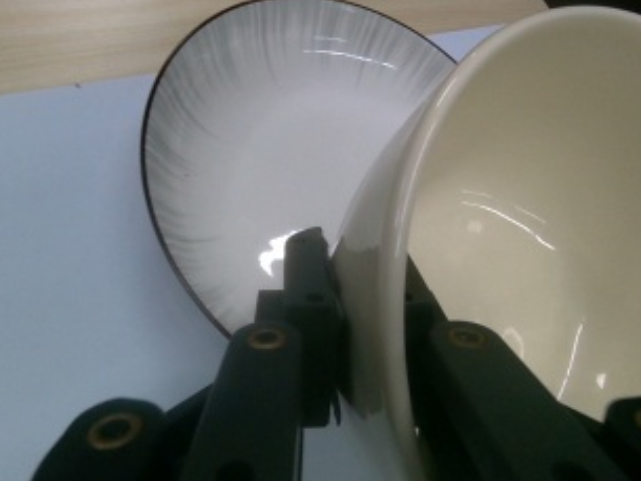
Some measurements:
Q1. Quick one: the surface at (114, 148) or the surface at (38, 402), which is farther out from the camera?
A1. Between the surface at (38, 402) and the surface at (114, 148), the greater distance from the camera belongs to the surface at (114, 148).

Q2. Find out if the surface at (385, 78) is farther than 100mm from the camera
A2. Yep

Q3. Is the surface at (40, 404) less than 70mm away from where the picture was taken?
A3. Nope

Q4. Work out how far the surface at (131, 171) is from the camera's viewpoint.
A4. The distance from the camera to the surface at (131, 171) comes out to 168mm.

